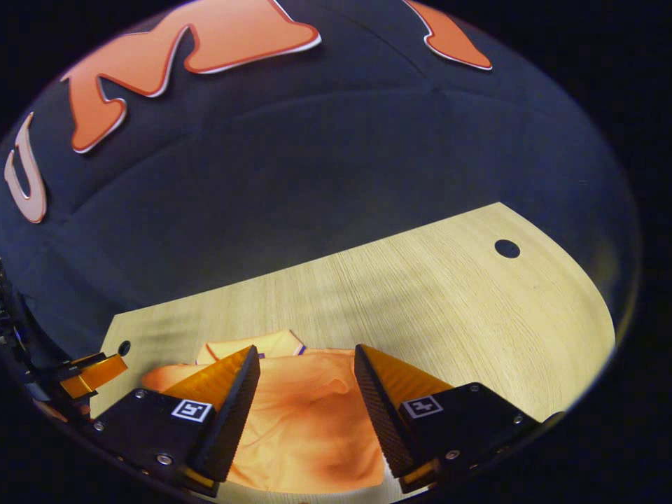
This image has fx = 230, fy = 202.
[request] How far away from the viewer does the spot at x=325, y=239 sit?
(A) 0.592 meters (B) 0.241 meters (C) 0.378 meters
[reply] C
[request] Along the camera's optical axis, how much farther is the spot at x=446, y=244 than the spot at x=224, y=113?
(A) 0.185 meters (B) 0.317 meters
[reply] A
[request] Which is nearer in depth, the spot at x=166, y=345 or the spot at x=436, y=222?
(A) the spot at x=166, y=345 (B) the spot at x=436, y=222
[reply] A
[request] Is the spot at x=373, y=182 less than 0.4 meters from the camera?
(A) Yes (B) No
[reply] A
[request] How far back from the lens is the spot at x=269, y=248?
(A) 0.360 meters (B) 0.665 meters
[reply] A
